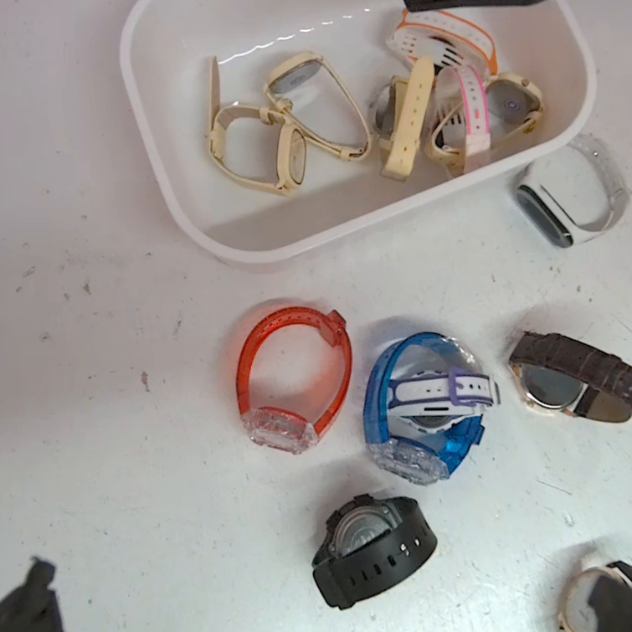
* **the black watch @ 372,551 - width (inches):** 2.4
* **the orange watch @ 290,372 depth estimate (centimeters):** 32.8
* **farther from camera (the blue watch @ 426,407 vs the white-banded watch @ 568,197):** white-banded watch
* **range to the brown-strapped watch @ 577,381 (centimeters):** 29.0
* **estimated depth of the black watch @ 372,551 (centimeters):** 25.4
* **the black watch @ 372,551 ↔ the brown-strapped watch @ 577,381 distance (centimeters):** 13.3
